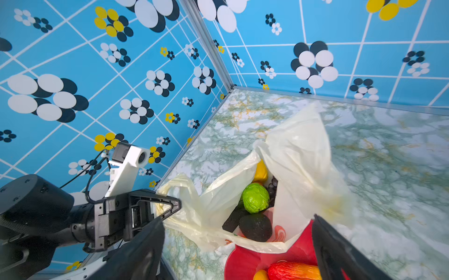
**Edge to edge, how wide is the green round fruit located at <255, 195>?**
0.067 metres

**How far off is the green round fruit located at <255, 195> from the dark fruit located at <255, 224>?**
0.060 metres

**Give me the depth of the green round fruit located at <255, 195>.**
0.393 metres

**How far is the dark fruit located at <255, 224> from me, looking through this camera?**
0.357 metres

